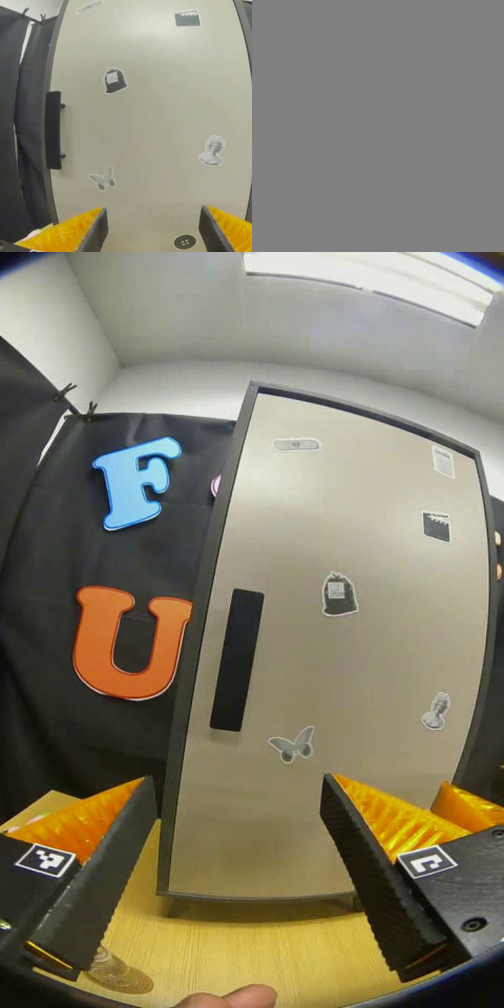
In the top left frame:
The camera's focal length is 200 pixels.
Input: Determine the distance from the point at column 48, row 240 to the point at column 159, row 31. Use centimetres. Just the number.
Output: 35.1
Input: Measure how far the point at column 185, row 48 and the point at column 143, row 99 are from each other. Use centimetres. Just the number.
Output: 11.9
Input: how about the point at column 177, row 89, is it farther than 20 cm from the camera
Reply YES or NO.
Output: YES.
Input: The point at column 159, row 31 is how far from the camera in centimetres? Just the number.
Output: 30.1
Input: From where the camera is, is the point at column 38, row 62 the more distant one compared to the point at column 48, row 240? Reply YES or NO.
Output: YES.
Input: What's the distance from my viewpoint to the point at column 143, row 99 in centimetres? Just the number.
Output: 30.1
